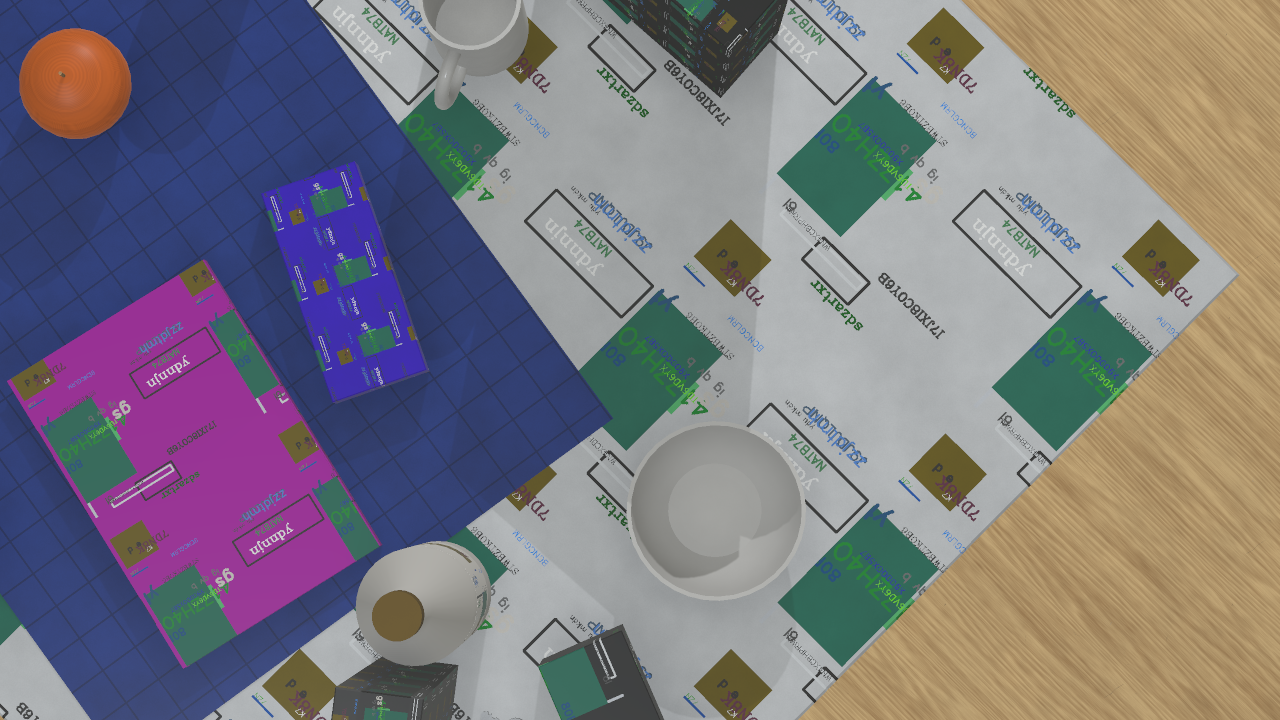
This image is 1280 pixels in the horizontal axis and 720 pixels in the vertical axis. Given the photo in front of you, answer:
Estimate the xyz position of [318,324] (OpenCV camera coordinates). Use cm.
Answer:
(-22.9, -2.5, 177.3)

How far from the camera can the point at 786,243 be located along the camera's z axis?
5.909 feet

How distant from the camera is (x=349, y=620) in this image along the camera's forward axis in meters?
1.788

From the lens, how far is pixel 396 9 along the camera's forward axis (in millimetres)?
1810

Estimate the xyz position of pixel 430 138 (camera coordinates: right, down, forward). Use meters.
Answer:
(-0.152, -0.161, 1.805)

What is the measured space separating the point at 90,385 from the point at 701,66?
493 mm

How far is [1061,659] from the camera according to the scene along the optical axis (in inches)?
101.73

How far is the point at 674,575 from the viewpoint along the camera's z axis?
1.762 metres

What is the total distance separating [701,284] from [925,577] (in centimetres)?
26.6

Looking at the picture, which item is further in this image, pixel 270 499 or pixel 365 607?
pixel 270 499

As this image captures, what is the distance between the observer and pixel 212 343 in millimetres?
1785

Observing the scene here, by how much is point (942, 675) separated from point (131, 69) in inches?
45.91

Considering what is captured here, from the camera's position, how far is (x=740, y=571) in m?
1.773

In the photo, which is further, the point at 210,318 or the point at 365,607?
the point at 210,318

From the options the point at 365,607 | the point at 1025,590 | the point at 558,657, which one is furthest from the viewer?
the point at 1025,590

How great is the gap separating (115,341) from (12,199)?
131 millimetres

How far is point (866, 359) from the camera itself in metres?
1.797

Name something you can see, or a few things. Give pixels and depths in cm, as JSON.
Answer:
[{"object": "bottle", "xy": [422, 602], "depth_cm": 151.6}, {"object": "mug", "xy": [470, 31], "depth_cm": 180.5}]
